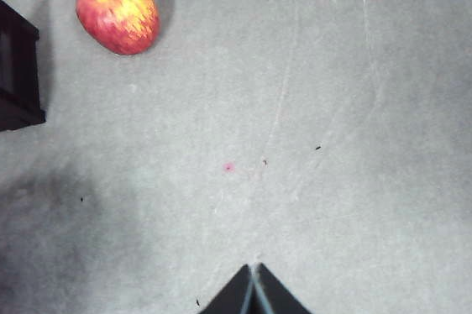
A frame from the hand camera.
Prompt: If arms enter from the left and right edges of the photo and the nearer arm always does the grasp, should the right arm take the apple?
Response: no

Prompt: Which side of the gripper, from the camera's view, would an incorrect description put the apple on, right or left?
Response: right

Prompt: With sorted(objs, key=lambda o: o.x), would the rack located at (5,75) appear after or before a detection at the image's centre column?
Response: before

Prompt: After a horizontal flip of this frame, like a selfie preview, where would the rack located at (5,75) appear: left or right?
Response: right

